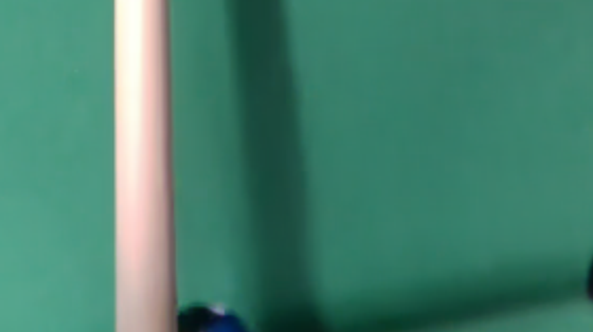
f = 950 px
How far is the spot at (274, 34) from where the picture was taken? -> roughly 291 millimeters
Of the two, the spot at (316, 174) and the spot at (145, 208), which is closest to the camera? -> the spot at (145, 208)
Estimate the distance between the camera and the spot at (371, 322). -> roughly 321 millimeters
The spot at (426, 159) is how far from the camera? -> roughly 312 millimeters
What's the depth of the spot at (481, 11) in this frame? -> roughly 304 millimeters
